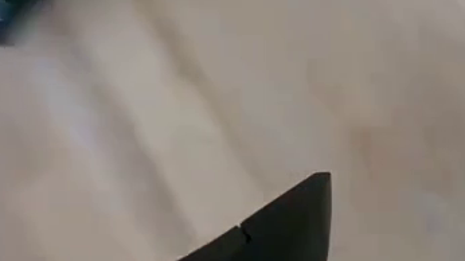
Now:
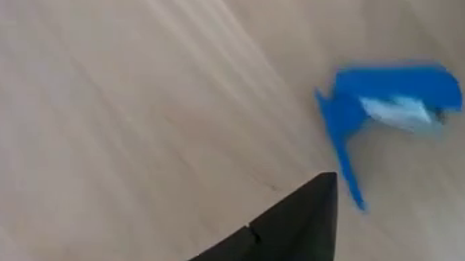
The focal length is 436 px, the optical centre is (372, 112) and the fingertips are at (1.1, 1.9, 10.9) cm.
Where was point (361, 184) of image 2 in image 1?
out of view
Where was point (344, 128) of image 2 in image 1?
out of view
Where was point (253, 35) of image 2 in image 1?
out of view
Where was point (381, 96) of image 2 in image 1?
out of view
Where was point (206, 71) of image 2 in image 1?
[464, 10]
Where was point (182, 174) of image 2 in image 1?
[440, 82]
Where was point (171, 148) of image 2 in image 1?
[434, 63]
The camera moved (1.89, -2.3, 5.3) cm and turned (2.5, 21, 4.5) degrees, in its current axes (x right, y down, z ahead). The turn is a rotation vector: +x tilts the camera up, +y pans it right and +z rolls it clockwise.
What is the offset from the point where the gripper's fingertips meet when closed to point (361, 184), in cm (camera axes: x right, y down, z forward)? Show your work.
In image 1: out of view, so can't triangulate
Depth ≈ 14.2 cm
Right of the camera = (x - centre x) · depth / focal length = (361 - 372) · 14.2 / 436 = -0.4 cm
Down from the camera = (y - centre y) · depth / focal length = (184 - 112) · 14.2 / 436 = 2.3 cm
Offset = (right, down, depth) - fingertips = (-0.4, 2.3, 14.2) - (1.1, 1.9, 10.9) = (-1.5, 0.4, 3.3) cm
Between the fingers? no
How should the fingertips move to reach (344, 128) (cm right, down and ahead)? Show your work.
In image 1: out of view, so can't triangulate
Depth ≈ 13.7 cm
Right of the camera = (x - centre x) · depth / focal length = (344 - 372) · 13.7 / 436 = -0.9 cm
Down from the camera = (y - centre y) · depth / focal length = (128 - 112) · 13.7 / 436 = 0.5 cm
Offset = (right, down, depth) - fingertips = (-0.9, 0.5, 13.7) - (1.1, 1.9, 10.9) = (-2.0, -1.4, 2.8) cm
Between the fingers? no
